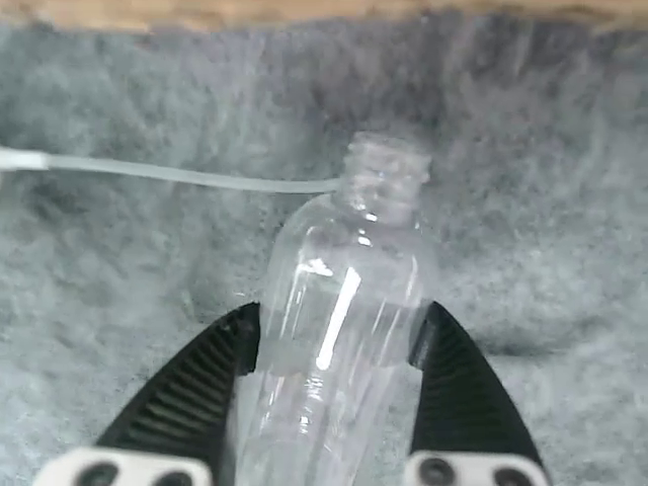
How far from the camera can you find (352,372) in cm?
13.7

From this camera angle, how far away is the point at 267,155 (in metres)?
0.119

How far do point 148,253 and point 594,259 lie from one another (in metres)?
0.130

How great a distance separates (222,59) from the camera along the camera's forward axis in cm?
10.9

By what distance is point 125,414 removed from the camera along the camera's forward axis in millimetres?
86

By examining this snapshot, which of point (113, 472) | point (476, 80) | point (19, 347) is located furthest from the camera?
point (19, 347)

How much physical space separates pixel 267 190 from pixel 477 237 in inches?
2.38

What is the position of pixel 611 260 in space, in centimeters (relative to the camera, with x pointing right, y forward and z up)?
(8.1, 13.4, -0.5)

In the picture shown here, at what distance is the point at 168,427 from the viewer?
8.5cm

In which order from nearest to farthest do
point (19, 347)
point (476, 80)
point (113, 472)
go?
point (113, 472) → point (476, 80) → point (19, 347)

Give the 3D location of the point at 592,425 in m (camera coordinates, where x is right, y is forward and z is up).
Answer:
(0.093, 0.163, -0.065)

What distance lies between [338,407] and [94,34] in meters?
0.121

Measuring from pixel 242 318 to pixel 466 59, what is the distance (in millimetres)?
88

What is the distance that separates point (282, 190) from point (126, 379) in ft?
0.284

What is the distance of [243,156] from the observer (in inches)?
4.71

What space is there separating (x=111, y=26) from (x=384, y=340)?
0.349 ft

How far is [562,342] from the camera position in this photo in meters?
0.147

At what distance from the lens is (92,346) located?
5.79 inches

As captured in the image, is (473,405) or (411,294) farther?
(411,294)

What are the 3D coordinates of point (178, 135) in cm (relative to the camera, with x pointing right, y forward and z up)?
(-4.0, 11.7, 2.8)

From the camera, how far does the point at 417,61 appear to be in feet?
0.359

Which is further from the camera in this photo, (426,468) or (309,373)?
(309,373)

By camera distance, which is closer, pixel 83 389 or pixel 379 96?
pixel 379 96
